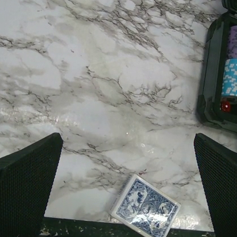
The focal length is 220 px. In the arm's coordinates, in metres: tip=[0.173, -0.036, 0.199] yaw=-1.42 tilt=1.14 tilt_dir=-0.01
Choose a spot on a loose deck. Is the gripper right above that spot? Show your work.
Loose deck: at (145, 208)
Where the gripper would land: (89, 152)
Gap right in the image ≈ 0.081 m
Gap up in the image ≈ -0.079 m
Image right, in the arm's axes = (cos(yaw), sin(yaw)) = (cos(-1.42), sin(-1.42)) = (0.150, -0.989)
Image up, in the arm's axes = (-sin(yaw), cos(yaw)) = (0.989, 0.150)
Move = gap right * image right + gap up * image up = 0.081 * (0.150, -0.989) + (-0.079) * (0.989, 0.150) = (-0.066, -0.092) m
New position = tip + move = (0.173, -0.036) + (-0.066, -0.092) = (0.107, -0.128) m
Length of the move = sqrt((-0.066)^2 + (-0.092)^2) = 0.113 m
Lined up (within 0.02 m)? 0.113 >= 0.02, so no
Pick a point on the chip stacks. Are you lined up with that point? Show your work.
Chip stacks: at (236, 64)
Where the gripper would land: (89, 152)
Gap right in the image ≈ 0.224 m
Gap up in the image ≈ 0.140 m
Image right, in the arm's axes = (cos(yaw), sin(yaw)) = (cos(-1.42), sin(-1.42)) = (0.150, -0.989)
Image up, in the arm's axes = (-sin(yaw), cos(yaw)) = (0.989, 0.150)
Move = gap right * image right + gap up * image up = 0.224 * (0.150, -0.989) + 0.140 * (0.989, 0.150) = (0.172, -0.201) m
New position = tip + move = (0.173, -0.036) + (0.172, -0.201) = (0.345, -0.237) m
Length of the move = sqrt(0.172^2 + (-0.201)^2) = 0.265 m
Lined up (within 0.02 m)? 0.265 >= 0.02, so no
